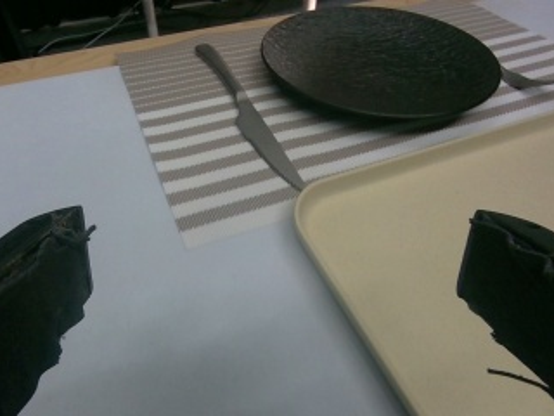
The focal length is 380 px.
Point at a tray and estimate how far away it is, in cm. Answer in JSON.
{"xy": [383, 215], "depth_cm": 23.6}
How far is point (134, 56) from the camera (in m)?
0.391
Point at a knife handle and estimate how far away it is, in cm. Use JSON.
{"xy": [206, 52], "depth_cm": 37.9}
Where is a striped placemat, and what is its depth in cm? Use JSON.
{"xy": [227, 195], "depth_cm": 25.3}
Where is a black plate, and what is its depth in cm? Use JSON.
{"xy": [383, 63], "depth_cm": 35.7}
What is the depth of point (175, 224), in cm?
23.7
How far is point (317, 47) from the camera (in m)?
0.371
